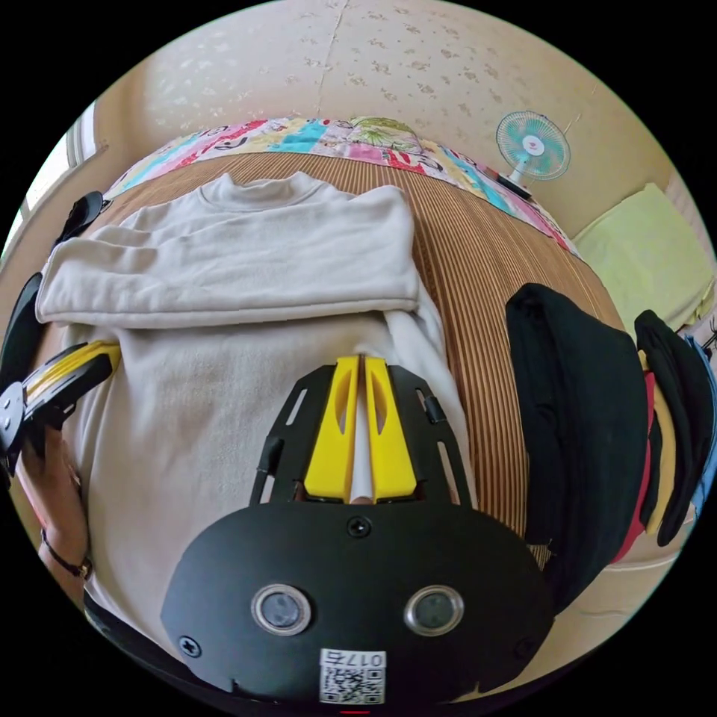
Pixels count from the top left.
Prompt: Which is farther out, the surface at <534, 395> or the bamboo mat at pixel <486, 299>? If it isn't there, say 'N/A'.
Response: the bamboo mat at pixel <486, 299>

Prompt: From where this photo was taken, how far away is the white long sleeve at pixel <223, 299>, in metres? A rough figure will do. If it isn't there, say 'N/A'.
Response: 0.13 m

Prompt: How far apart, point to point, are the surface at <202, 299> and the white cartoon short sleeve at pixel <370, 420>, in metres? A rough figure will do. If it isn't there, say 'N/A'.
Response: N/A

